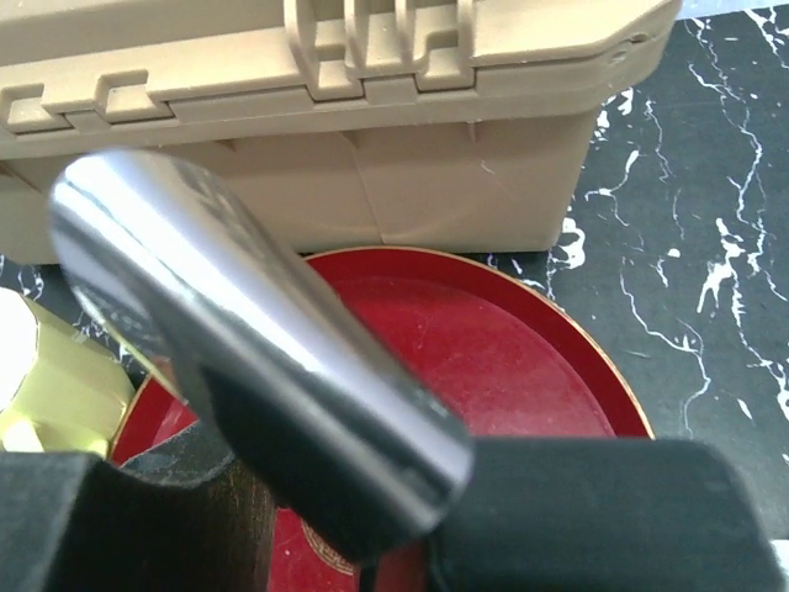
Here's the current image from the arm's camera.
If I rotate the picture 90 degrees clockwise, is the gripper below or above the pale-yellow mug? below
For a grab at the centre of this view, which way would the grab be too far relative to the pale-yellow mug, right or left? right
